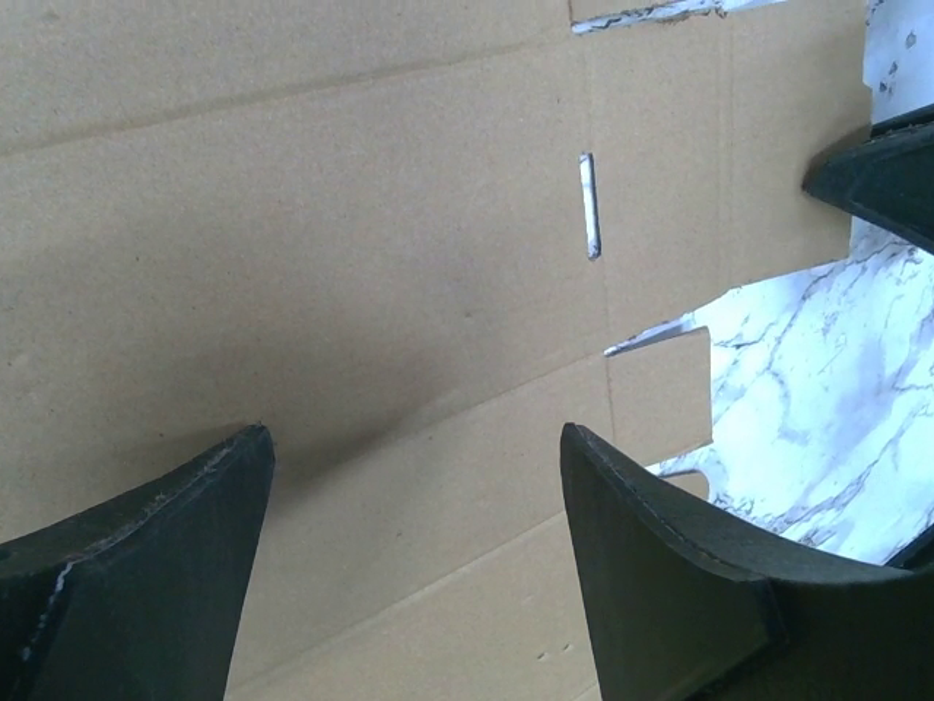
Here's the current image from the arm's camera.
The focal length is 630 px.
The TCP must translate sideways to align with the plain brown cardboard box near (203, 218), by 4.3 centimetres left.
